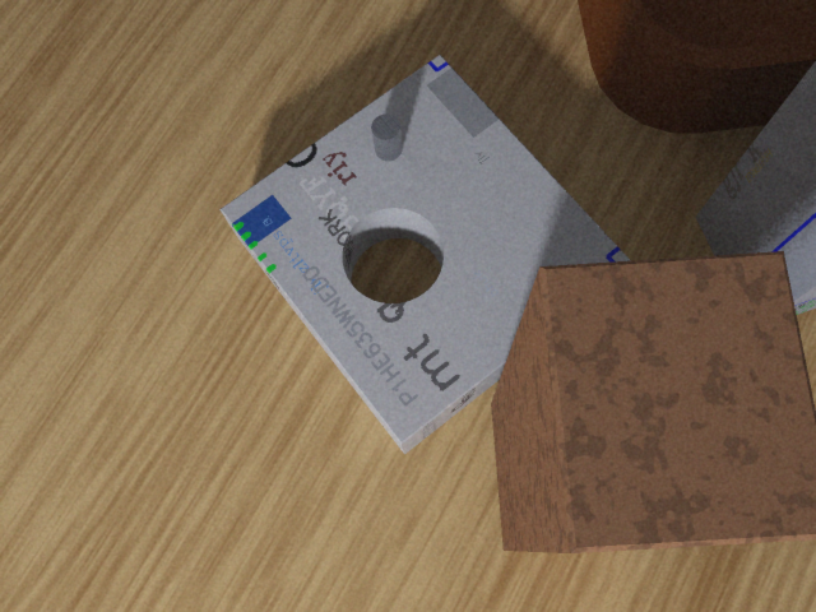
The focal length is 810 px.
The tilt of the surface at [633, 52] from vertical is 0 deg.
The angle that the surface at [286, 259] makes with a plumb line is 90 deg.
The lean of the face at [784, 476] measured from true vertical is 90 deg.
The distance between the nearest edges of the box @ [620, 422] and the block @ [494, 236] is 4 millimeters.
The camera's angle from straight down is 17 deg.
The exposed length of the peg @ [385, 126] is 14 millimeters.
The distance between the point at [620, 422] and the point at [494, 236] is 131 millimeters.
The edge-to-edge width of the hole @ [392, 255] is 31 millimeters.
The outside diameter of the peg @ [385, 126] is 9 millimeters.
